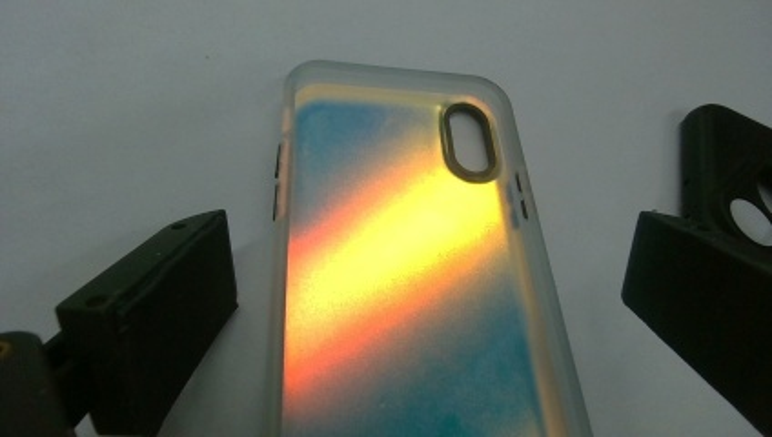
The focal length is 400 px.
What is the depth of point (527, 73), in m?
0.161
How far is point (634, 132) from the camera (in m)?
0.159
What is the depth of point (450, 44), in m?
0.160
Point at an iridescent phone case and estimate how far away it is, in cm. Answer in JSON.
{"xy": [410, 274], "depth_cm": 11.1}
